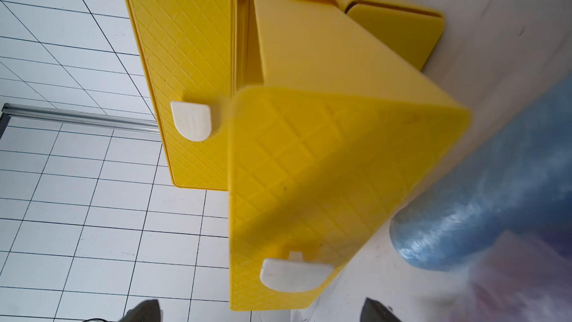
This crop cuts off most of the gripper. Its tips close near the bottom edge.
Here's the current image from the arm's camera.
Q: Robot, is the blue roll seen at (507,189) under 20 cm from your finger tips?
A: yes
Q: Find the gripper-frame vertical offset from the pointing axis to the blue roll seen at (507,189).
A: 5.3 cm up
